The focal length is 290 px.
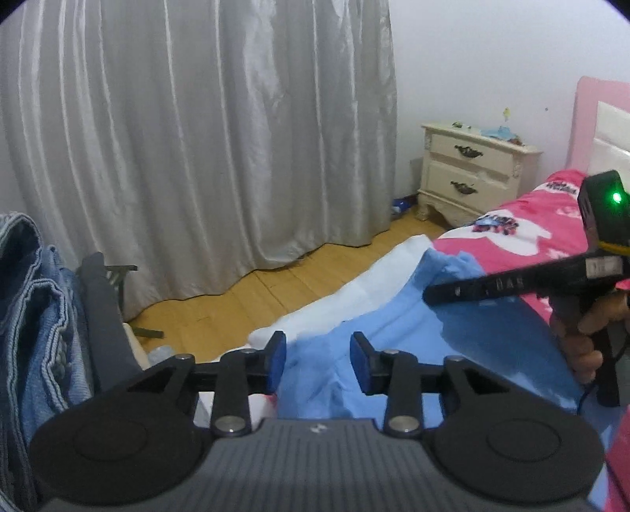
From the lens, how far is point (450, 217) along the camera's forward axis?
141.8 centimetres

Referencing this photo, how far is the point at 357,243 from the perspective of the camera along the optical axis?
1.404 m

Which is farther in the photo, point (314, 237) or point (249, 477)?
point (314, 237)

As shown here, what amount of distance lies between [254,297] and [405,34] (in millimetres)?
1552

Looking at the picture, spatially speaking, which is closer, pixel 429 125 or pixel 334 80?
pixel 334 80

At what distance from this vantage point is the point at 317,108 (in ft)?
3.421

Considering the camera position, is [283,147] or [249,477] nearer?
[249,477]

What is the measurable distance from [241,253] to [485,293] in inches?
42.10

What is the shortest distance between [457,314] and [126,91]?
3.263 feet

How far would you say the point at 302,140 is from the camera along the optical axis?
108.1cm

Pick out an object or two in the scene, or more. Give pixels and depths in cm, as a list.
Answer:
- white sheet (354, 299): 25.2 cm
- cream nightstand (473, 169): 117.2 cm
- grey curtain (197, 138): 82.8 cm
- light blue garment (394, 334): 21.4 cm
- wooden floor (276, 291): 117.6 cm
- pink blanket (523, 236): 38.8 cm

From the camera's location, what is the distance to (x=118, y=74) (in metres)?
0.569

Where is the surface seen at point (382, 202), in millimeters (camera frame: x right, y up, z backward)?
(308, 321, -1428)

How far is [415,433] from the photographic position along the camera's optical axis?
0.182 feet

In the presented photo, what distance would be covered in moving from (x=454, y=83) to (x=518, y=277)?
1.574 meters

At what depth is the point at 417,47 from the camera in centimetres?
119.5

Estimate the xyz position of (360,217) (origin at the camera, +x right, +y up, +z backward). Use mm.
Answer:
(183, 228, -1345)

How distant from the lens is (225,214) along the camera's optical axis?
1.027m
